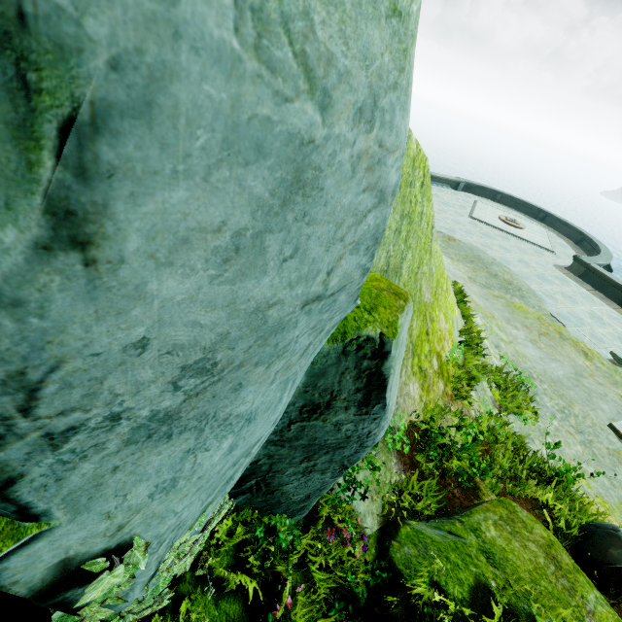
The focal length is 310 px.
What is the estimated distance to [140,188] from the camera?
66cm

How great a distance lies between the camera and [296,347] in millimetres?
1634

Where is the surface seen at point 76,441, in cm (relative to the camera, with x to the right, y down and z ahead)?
(-79, 44, 104)

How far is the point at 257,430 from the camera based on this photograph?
2.00 m

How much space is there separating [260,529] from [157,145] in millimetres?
3806

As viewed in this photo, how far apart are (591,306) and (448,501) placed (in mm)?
15830

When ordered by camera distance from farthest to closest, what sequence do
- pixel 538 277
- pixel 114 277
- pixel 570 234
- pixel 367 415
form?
pixel 570 234
pixel 538 277
pixel 367 415
pixel 114 277

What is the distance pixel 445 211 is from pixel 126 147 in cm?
2316

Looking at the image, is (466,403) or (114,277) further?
(466,403)

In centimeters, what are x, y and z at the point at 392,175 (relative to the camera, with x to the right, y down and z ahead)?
(31, -52, 119)

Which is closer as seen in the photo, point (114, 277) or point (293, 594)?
point (114, 277)

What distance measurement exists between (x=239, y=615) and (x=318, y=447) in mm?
1758

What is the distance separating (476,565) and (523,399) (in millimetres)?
4618

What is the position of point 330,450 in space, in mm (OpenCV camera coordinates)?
(187, 1310, 2922)

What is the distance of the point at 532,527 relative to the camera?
404cm

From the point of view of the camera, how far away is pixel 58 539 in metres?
1.26

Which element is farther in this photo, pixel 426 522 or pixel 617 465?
pixel 617 465

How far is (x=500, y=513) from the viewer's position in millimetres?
4191

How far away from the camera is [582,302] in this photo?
15.0 meters

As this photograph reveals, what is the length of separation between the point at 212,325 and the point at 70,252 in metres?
0.46

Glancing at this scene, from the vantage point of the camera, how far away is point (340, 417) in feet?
8.80

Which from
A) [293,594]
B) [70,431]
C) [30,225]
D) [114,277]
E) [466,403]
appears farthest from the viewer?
[466,403]

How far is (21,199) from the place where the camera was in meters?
0.58
